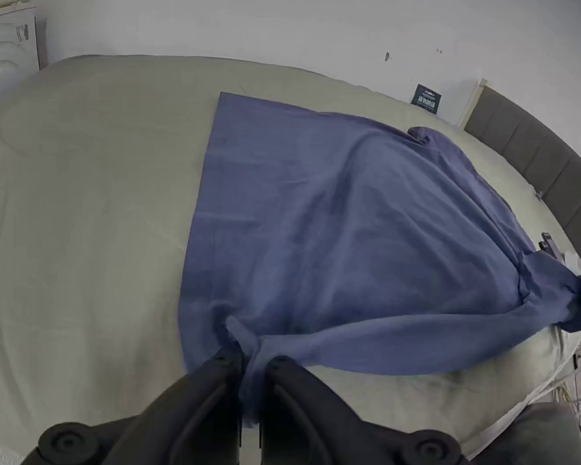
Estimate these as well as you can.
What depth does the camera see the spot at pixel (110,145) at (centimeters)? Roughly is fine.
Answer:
24
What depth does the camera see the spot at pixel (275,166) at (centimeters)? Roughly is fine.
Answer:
28
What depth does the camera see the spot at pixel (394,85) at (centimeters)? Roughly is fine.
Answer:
105
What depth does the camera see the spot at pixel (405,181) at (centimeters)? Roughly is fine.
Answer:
33
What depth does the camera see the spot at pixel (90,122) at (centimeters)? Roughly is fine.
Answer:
27
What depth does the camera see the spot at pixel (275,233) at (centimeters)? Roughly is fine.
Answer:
21
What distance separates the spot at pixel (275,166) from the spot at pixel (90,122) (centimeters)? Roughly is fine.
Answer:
29
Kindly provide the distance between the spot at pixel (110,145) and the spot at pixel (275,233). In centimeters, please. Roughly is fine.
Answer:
23
